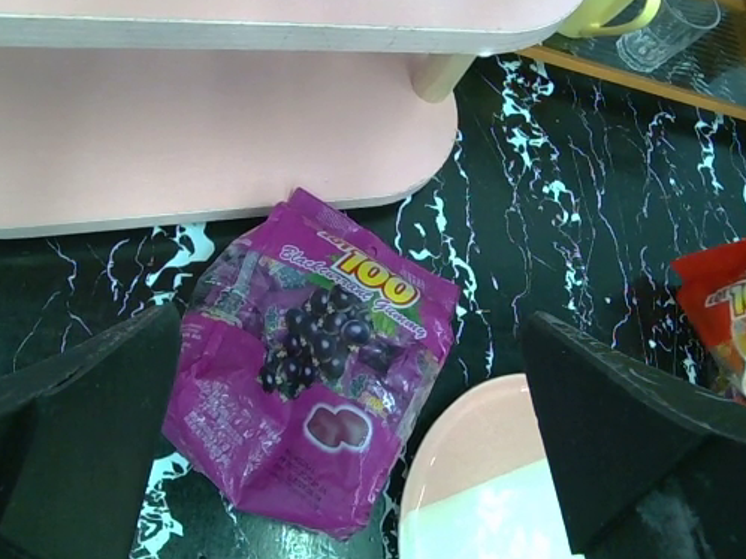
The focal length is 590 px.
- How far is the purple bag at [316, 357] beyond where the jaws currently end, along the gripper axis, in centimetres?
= 7.2
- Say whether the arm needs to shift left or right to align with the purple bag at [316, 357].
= left
